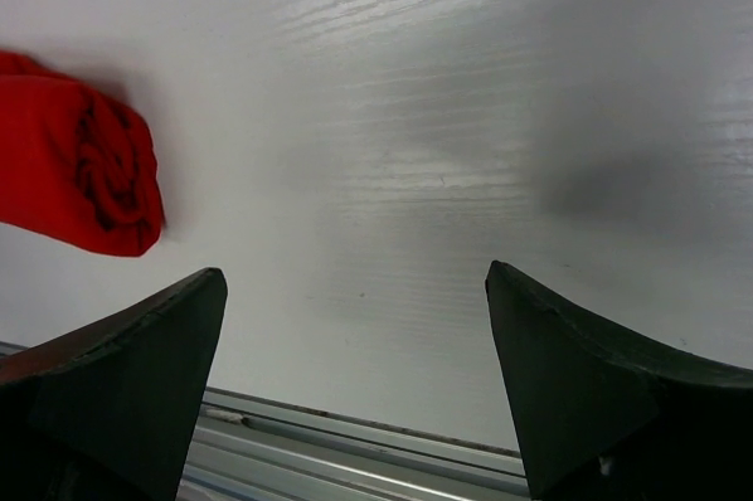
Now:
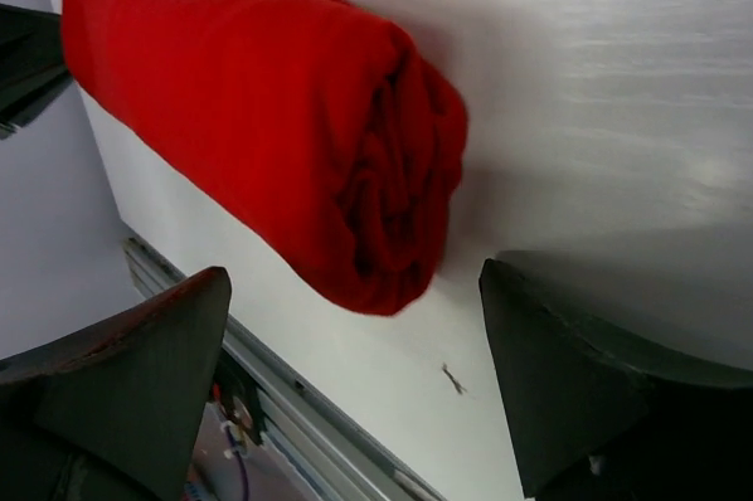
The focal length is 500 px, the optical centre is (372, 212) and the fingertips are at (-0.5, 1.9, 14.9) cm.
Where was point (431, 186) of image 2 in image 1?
[140, 172]
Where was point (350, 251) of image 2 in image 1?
[92, 212]
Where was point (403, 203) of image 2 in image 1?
[125, 185]
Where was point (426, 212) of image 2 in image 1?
[143, 185]
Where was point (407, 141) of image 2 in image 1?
[112, 146]
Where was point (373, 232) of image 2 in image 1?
[104, 200]
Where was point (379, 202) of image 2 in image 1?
[104, 183]
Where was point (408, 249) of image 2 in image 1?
[136, 211]
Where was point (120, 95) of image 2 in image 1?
out of view
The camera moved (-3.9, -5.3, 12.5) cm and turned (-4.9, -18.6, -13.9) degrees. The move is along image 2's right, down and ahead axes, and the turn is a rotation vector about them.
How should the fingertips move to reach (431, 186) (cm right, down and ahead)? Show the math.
In image 1: (140, 172)
Lens distortion: small
Without the rotation = (140, 172) rotated by (4.9, 18.6, 13.9) degrees = (333, 102)
Parallax in x = 333 - 431 = -98 px
Pixels from centre = 333 - 372 = -39 px
Depth = (focal length * move right - pixels from centre * move ahead) / parallax = (500 * (-3.9) - (-39) * 12.5) / (-98) = (-1950 - (-487.5)) / (-98) = -1462.5 / (-98) = 14.9 cm
Right of the camera = (x - centre x) * depth / focal length = (431 - 372) * 14.9 / 500 = 1.8 cm
Down from the camera = (y - centre y) * depth / focal length = (186 - 212) * 14.9 / 500 = -0.8 cm
Offset = (right, down, depth) - fingertips = (1.8, -0.8, 14.9) - (-0.5, 1.9, 14.9) = (2.3, -2.7, 0.0) cm
Between the fingers? no
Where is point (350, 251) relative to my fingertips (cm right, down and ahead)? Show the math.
In image 1: (92, 212)
Lens distortion: small
Without the rotation = (92, 212) rotated by (4.9, 18.6, 13.9) degrees = (287, 130)
Parallax in y = 130 - 251 = -121 px
Pixels from centre = 130 - 212 = -82 px
Depth = (focal length * move down - pixels from centre * move ahead) / parallax = (500 * (-5.3) - (-82) * 12.5) / (-121) = (-2650 - (-1025)) / (-121) = -1625 / (-121) = 13.4 cm
Right of the camera = (x - centre x) * depth / focal length = (350 - 372) * 13.4 / 500 = -0.6 cm
Down from the camera = (y - centre y) * depth / focal length = (251 - 212) * 13.4 / 500 = 1.0 cm
Offset = (right, down, depth) - fingertips = (-0.6, 1.0, 13.4) - (-0.5, 1.9, 14.9) = (-0.1, -0.9, -1.5) cm
Between the fingers? maybe
